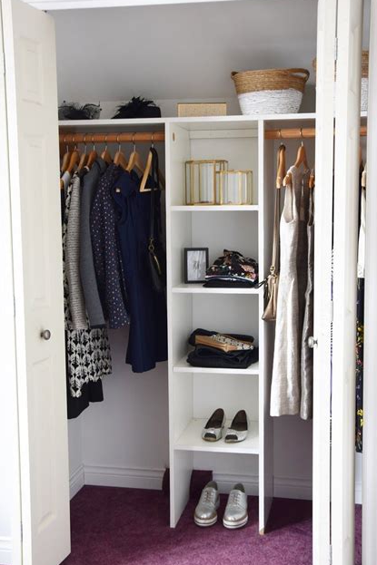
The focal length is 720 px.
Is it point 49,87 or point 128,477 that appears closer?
point 49,87

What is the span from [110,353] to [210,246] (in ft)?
2.42

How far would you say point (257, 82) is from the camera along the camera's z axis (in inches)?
123

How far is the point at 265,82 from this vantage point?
3121mm

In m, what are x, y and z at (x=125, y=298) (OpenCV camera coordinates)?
(-0.29, 0.08, 3.34)

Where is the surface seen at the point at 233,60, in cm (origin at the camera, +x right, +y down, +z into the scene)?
(22, -108, 352)

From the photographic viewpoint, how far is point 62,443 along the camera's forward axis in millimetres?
2923

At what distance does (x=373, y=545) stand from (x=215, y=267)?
139 cm

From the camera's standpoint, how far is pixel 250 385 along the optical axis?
3.69 meters

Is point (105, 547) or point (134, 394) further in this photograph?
point (134, 394)

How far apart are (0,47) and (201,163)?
1.19 metres

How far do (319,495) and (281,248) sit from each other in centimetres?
107

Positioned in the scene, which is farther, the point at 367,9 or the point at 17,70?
the point at 367,9

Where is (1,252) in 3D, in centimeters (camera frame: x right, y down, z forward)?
(-73, -12, 283)

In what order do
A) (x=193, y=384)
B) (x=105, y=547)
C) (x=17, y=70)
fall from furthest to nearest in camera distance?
(x=193, y=384)
(x=105, y=547)
(x=17, y=70)

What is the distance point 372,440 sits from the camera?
2598mm

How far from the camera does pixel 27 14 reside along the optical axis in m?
2.58

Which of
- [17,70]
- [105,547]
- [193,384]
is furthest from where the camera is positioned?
[193,384]

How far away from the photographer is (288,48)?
136 inches

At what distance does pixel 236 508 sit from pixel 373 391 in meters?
1.12

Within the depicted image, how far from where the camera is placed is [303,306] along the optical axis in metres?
3.13

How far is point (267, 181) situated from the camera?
128 inches

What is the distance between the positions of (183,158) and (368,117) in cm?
114
